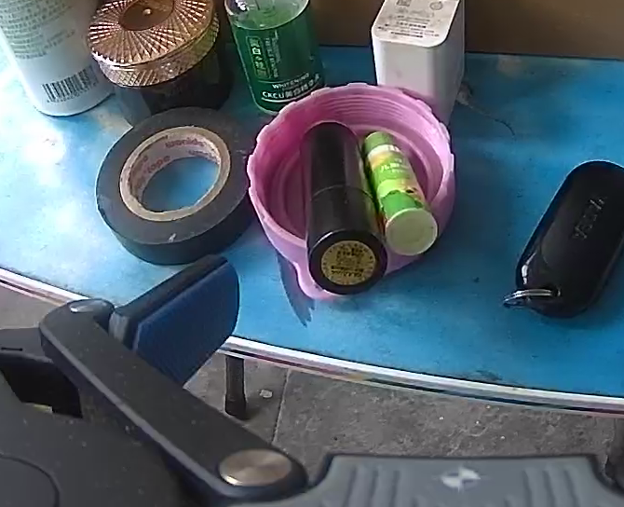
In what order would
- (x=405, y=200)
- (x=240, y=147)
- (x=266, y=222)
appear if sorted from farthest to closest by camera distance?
(x=240, y=147)
(x=266, y=222)
(x=405, y=200)

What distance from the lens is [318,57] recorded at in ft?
0.928

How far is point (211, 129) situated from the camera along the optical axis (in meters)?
0.284

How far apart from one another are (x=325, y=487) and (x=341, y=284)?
0.496ft

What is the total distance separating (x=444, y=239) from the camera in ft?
0.836

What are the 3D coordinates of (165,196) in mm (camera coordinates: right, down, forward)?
(-61, -22, 287)

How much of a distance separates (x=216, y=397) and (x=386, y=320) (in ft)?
1.821

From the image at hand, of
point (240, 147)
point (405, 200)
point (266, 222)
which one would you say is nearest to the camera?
point (405, 200)

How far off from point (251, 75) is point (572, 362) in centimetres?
16.9

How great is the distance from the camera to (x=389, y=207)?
0.216m

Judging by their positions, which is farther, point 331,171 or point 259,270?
point 259,270

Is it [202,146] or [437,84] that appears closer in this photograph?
[437,84]

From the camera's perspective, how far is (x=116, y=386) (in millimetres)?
77

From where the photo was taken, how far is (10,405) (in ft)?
0.229

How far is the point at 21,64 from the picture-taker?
0.299 metres

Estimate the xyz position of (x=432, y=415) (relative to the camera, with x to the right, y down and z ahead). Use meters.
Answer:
(0.121, 0.175, 0.725)

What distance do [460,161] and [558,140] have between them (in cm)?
4.1

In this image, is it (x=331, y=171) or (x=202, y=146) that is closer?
(x=331, y=171)

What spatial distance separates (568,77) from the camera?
0.278 meters

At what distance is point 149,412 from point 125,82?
23.5 cm

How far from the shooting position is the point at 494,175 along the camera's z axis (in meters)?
0.263

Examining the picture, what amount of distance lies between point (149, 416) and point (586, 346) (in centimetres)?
18.8

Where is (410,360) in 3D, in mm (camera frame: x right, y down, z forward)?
(32, 37, 235)
